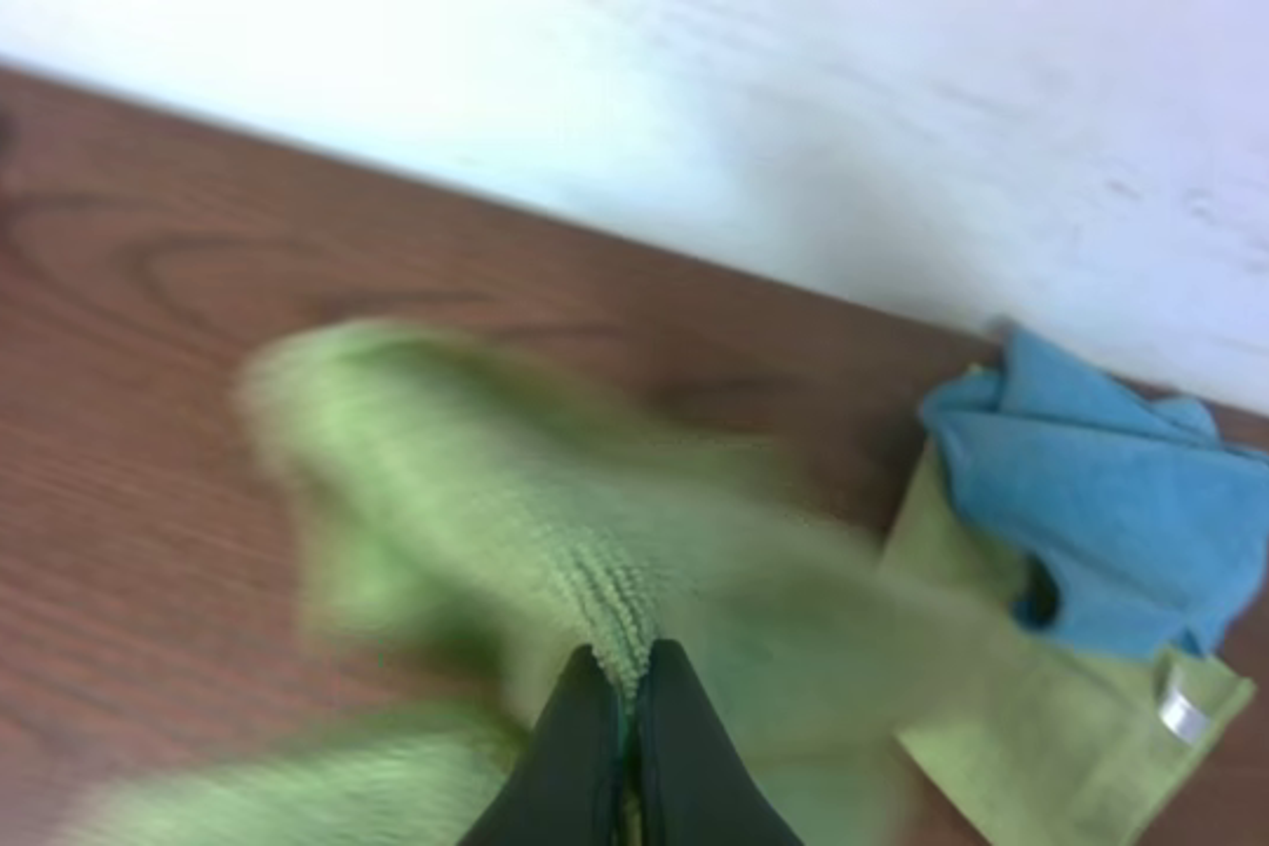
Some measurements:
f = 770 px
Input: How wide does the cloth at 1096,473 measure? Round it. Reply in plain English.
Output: 21 centimetres wide.
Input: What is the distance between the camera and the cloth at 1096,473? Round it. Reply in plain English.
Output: Estimated at 42 centimetres.
